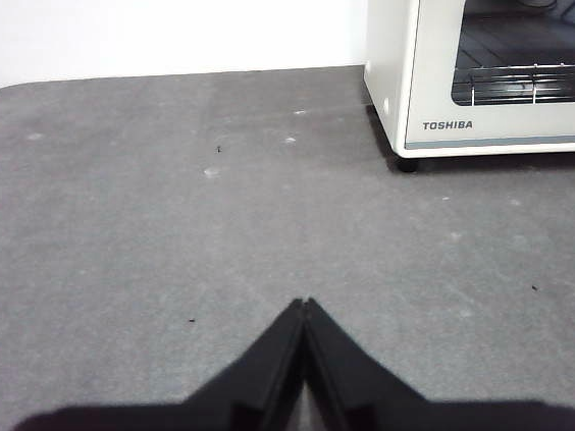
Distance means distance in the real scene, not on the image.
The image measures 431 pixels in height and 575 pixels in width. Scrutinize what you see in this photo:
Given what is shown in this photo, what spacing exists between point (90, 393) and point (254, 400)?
0.658 ft

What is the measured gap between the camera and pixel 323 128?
51.2 centimetres

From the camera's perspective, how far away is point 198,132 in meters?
0.517

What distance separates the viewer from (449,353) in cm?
25.1

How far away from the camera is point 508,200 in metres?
0.375

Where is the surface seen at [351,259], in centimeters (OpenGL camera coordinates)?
(4.5, -3.1, -32.3)

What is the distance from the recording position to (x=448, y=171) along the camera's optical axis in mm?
418

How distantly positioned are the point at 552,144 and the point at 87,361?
385 mm

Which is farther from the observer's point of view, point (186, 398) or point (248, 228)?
point (248, 228)

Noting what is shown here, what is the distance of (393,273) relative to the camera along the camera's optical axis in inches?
12.13

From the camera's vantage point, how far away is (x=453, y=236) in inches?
13.31

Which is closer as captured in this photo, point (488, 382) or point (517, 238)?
point (488, 382)

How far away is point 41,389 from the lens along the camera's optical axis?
9.73 inches

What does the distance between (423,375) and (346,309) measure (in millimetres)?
61

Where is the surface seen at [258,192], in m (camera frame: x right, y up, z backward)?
(-0.025, 0.021, -0.406)

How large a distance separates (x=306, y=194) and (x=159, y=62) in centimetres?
42.3

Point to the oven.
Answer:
(500, 67)

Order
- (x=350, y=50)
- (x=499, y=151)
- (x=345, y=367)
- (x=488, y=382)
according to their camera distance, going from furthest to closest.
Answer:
1. (x=350, y=50)
2. (x=499, y=151)
3. (x=488, y=382)
4. (x=345, y=367)
